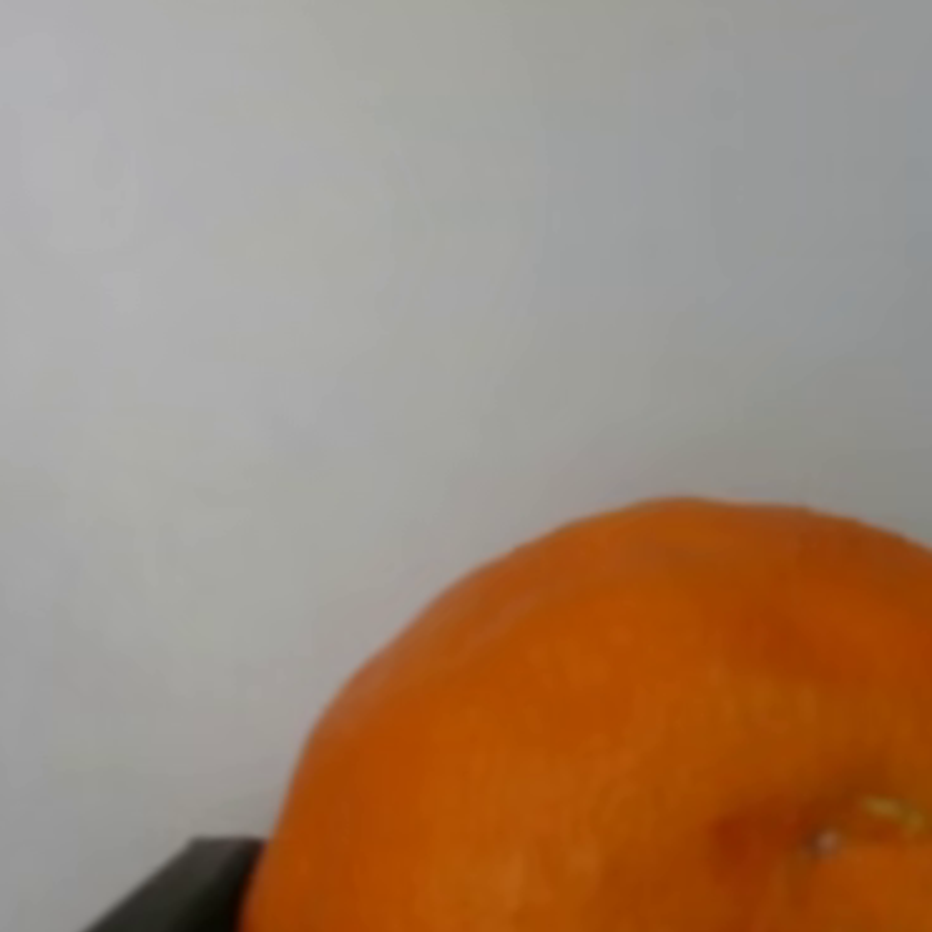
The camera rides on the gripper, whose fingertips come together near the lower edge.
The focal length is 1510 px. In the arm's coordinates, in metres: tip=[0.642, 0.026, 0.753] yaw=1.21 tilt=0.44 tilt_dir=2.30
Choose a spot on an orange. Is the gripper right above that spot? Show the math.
Orange: at (747, 815)
Spot straight below the gripper: (750, 912)
Offset right in the picture ≈ -0.007 m
Offset up in the picture ≈ 0.012 m
Picture right, in the arm's axes = (cos(yaw), sin(yaw)) = (cos(1.21), sin(1.21)) = (0.353, 0.936)
Picture up, in the arm's axes = (-sin(yaw), cos(yaw)) = (-0.936, 0.353)
Move = offset right · picture right + offset up · picture up = -0.007 · (0.353, 0.936) + 0.012 · (-0.936, 0.353) = (-0.014, -0.002) m
Goal = tip + move = (0.642, 0.026) + (-0.014, -0.002) = (0.628, 0.024) m
Length of the move = √((-0.014)² + (-0.002)²) = 0.014 m
Lined up (within 0.02 m)? 0.014 < 0.02, so yes
